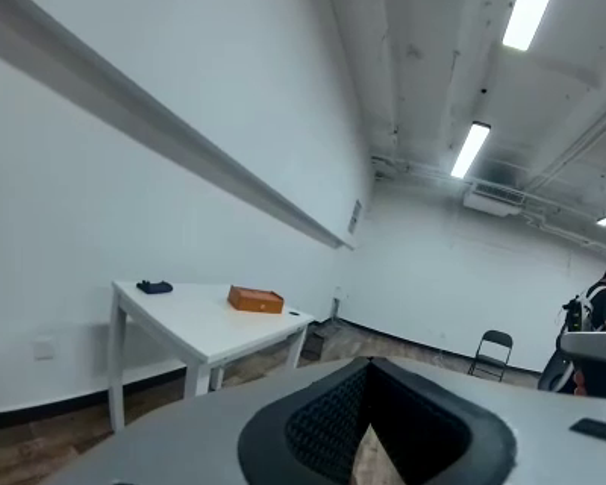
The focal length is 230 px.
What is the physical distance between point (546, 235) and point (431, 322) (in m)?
3.03

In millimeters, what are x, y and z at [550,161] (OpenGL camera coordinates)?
(3546, 1291, -2012)

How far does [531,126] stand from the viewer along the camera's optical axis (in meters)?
1.78

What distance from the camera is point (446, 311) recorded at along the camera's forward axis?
350.0 cm

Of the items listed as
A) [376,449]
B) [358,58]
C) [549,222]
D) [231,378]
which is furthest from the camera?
[549,222]

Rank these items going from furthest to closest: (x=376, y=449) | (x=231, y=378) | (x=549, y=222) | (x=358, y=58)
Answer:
1. (x=549, y=222)
2. (x=358, y=58)
3. (x=231, y=378)
4. (x=376, y=449)

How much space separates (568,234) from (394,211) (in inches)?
134.59

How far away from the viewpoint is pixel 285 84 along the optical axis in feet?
4.81

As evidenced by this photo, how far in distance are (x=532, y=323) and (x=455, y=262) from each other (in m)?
2.02

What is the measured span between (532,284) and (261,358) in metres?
4.76

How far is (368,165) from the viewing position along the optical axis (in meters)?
3.79

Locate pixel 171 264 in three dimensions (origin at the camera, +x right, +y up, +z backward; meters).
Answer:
(-0.774, -0.123, -1.329)

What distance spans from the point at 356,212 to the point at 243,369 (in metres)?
2.93

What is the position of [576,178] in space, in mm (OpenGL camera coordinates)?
(4139, 1099, -1880)

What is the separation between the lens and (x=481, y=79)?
1.65m

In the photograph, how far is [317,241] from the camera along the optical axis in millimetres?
3077

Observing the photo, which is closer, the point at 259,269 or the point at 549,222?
the point at 259,269

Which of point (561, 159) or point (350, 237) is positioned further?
point (350, 237)

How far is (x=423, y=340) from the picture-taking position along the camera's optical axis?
3.57 meters

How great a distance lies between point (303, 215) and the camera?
245.2cm

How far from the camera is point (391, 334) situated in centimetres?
381.4

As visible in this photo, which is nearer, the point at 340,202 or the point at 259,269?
the point at 259,269

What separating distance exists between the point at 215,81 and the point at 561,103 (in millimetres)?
3266
